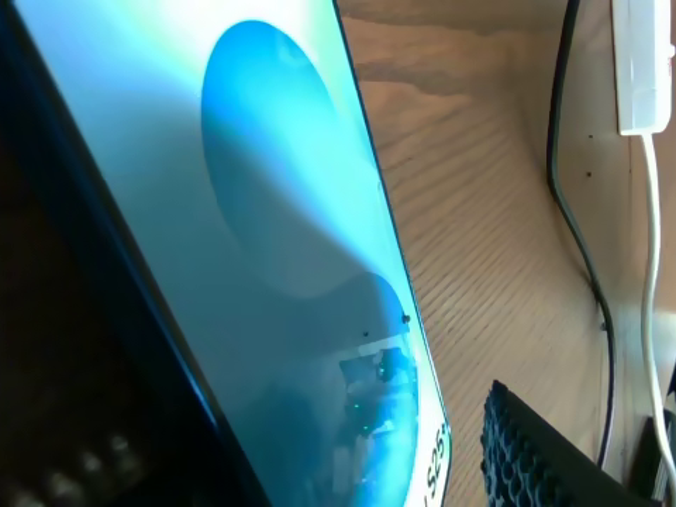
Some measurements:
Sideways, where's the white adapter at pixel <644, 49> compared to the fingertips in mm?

right: 169 mm

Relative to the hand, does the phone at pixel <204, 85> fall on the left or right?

left

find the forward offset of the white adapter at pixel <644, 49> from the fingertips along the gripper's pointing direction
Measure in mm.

247 mm

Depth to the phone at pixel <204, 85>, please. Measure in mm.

71 mm

